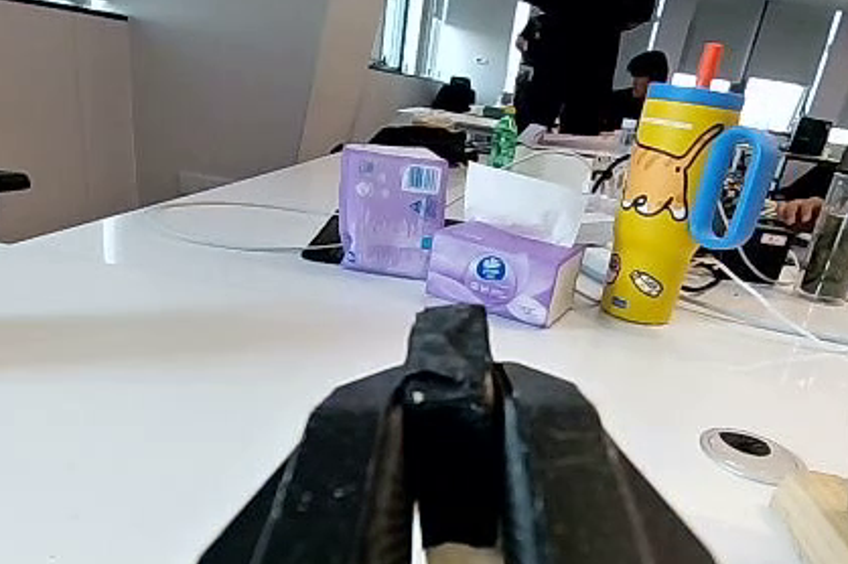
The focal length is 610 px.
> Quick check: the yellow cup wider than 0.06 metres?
yep
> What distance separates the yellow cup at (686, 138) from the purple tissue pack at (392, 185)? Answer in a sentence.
The real-world distance between the yellow cup at (686, 138) and the purple tissue pack at (392, 185) is approximately 0.248 metres.
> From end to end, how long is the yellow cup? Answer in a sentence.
In real life, the yellow cup is about 0.189 metres long.
